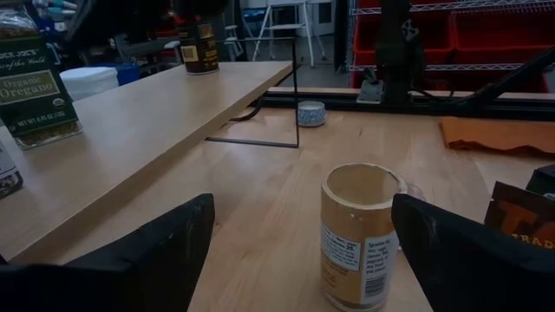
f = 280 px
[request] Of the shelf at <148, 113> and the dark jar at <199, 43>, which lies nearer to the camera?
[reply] the shelf
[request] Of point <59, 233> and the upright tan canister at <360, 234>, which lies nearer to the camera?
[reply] point <59, 233>
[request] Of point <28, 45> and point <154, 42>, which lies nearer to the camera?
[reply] point <28, 45>
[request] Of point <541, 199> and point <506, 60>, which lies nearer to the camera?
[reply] point <541, 199>
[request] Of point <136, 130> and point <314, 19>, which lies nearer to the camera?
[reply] point <136, 130>
